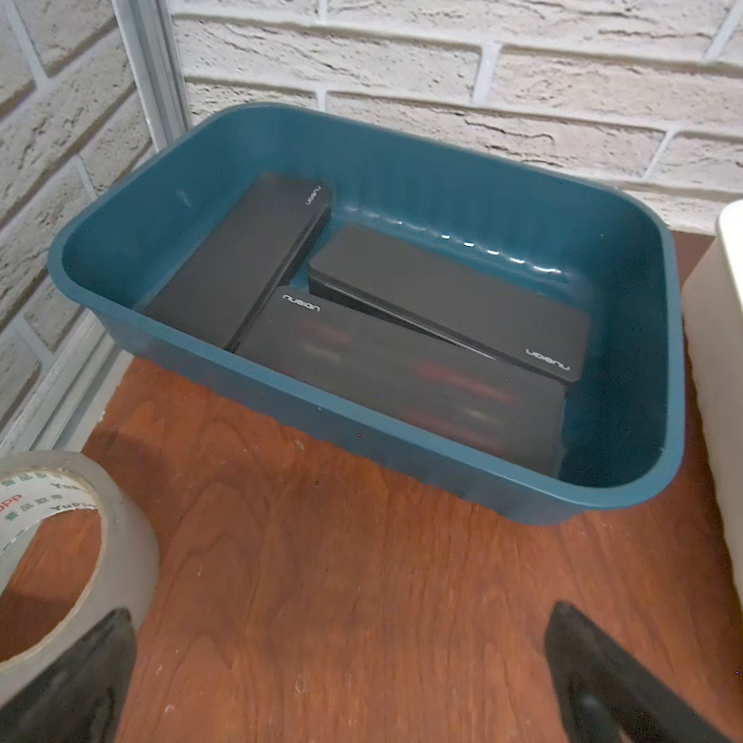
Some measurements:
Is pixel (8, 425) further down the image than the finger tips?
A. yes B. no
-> B.
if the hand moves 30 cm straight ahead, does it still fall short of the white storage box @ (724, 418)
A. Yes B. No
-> B.
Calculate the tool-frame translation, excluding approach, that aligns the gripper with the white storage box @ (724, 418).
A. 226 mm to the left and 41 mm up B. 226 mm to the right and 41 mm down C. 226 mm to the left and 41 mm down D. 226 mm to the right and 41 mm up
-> B.
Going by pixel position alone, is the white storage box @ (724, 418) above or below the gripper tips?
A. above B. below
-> A.
